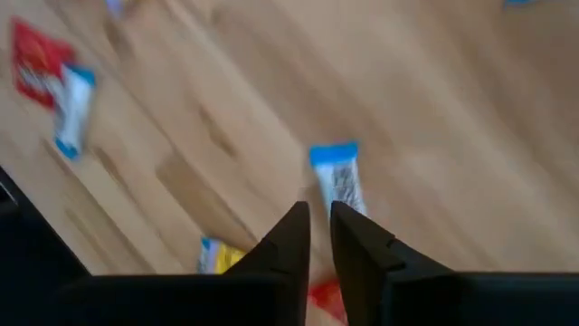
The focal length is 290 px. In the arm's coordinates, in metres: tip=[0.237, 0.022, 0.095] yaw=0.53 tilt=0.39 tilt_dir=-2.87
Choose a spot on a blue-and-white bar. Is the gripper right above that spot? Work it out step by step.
Blue-and-white bar: pixel (336, 177)
Spot straight below the gripper: (366, 154)
Offset right in the image: about -0.018 m
Offset up in the image: about -0.016 m
Image right, in the arm's axes = (cos(yaw), sin(yaw)) = (cos(0.53), sin(0.53)) = (0.863, 0.506)
Image up, in the arm's axes = (-sin(yaw), cos(yaw)) = (-0.506, 0.863)
Move = offset right * image right + offset up * image up = -0.018 * (0.863, 0.506) + (-0.016) * (-0.506, 0.863) = (-0.007, -0.023) m
New position = tip + move = (0.237, 0.022) + (-0.007, -0.023) = (0.230, -0.001) m
Distance to move = sqrt((-0.007)^2 + (-0.023)^2) = 0.024 m
Lined up (within 0.02 m)? 0.024 >= 0.02, so no
